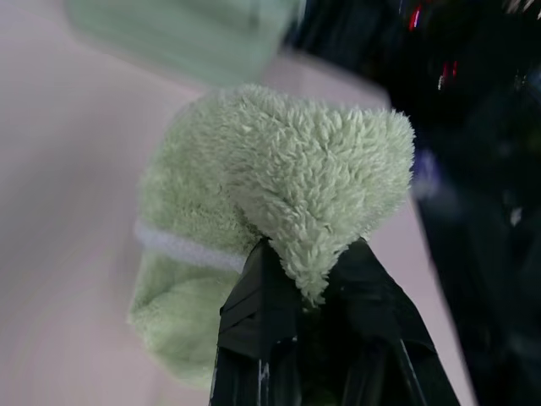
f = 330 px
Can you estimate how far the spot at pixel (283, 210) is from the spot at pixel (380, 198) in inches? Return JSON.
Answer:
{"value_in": 0.9}
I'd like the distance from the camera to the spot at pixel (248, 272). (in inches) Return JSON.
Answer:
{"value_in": 2.6}
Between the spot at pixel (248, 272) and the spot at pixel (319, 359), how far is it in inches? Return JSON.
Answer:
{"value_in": 0.8}
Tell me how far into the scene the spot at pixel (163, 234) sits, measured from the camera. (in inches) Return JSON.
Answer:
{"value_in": 4.4}
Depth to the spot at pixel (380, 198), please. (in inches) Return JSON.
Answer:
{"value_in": 2.8}
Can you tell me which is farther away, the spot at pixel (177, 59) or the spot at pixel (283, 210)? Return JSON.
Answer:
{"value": "spot at pixel (177, 59)"}
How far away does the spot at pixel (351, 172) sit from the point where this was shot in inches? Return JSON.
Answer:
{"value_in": 2.7}
